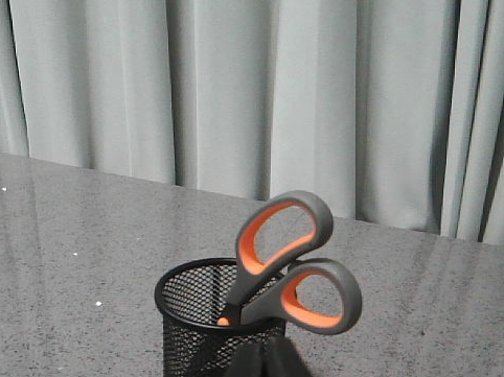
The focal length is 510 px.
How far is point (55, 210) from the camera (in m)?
0.670
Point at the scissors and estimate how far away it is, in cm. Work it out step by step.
Position in the image: (279, 302)
Edges: (289, 319), (300, 191)
Apparent size = √((300 − 289)² + (319 − 191)²) = 128 px
Physical size ≈ 6.5 cm
Distance = focal length × physical size ÷ apparent size = 510 × 6.5 ÷ 128 = 25.9 cm
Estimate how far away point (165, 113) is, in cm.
76.7
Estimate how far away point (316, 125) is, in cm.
69.1
